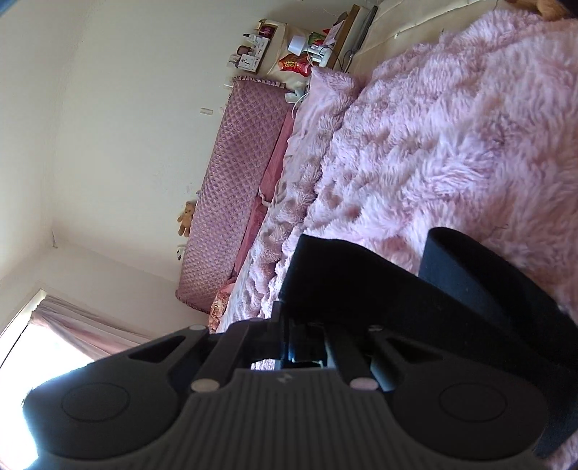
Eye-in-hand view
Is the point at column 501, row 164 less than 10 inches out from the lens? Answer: yes
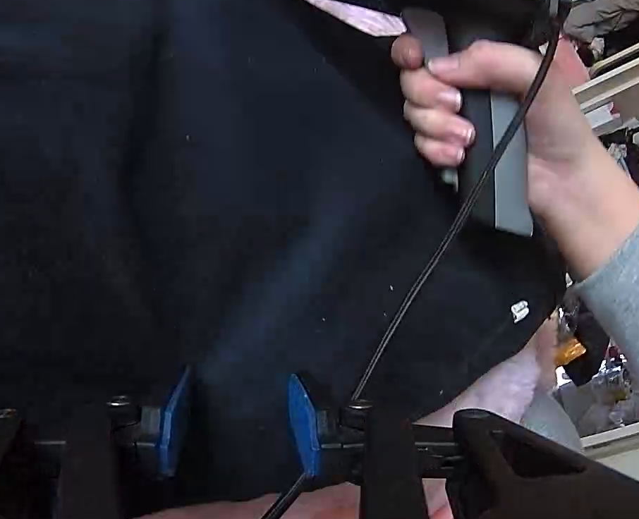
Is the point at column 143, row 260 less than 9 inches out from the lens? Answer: yes
